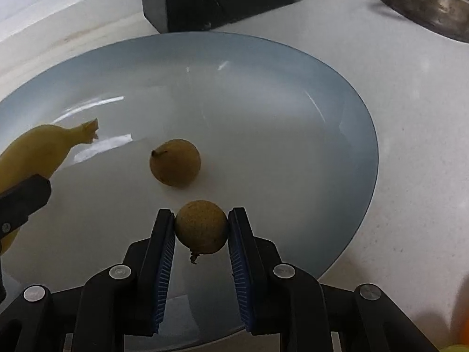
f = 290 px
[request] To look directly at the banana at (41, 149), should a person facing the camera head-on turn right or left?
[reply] Right
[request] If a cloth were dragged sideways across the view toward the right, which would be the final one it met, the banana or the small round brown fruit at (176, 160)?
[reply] The small round brown fruit
